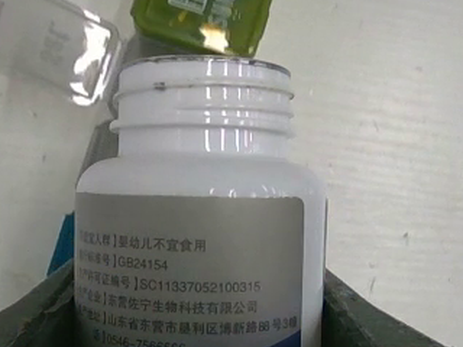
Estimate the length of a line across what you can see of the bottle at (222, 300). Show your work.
True span ≈ 4.6 cm
Endpoints: (75, 300), (321, 301)
Apparent span = √((321 - 75)² + (301 - 300)²) = 246 px
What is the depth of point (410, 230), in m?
0.20
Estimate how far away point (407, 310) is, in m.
0.20
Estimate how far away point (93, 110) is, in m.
0.20
